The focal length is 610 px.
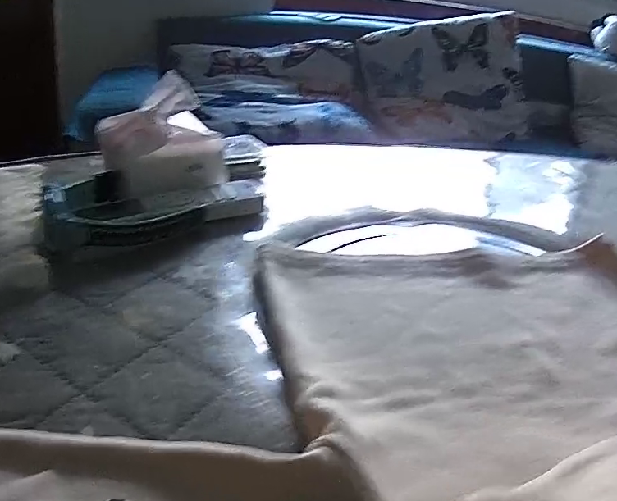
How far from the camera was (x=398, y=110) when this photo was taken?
204.6 centimetres

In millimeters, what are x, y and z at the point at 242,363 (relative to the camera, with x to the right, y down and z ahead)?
(-34, 58, 312)

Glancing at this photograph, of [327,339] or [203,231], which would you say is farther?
[203,231]

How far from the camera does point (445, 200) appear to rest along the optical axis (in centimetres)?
55.0

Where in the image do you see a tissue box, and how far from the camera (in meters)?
(165, 148), 0.482 meters

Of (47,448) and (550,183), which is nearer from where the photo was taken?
(47,448)

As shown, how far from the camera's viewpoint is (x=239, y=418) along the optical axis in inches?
10.76

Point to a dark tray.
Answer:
(139,219)

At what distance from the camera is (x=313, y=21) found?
2.063m

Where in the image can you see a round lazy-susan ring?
(402,235)

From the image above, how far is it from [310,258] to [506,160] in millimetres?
384

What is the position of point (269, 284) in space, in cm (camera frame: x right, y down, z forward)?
(-2.4, 2.1, 37.4)

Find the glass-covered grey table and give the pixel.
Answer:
(71,357)

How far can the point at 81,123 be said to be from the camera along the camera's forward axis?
1.359m

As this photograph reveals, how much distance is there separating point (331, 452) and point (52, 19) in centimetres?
217.6

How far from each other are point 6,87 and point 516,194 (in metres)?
2.187

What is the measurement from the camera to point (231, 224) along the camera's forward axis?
1.549 feet

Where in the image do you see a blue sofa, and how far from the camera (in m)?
(549, 87), 2.267 m

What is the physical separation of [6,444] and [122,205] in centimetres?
26.5

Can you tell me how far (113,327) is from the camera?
336 mm

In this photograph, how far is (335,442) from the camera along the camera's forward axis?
0.232 meters

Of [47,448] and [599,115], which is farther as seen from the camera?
[599,115]
